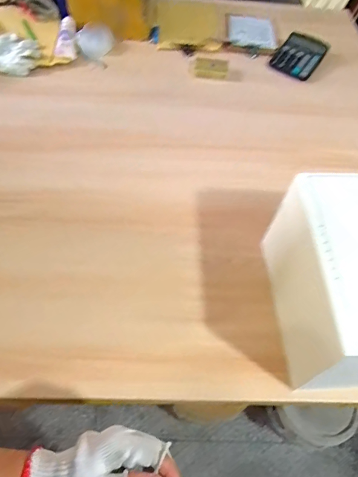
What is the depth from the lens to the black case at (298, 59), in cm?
102.0
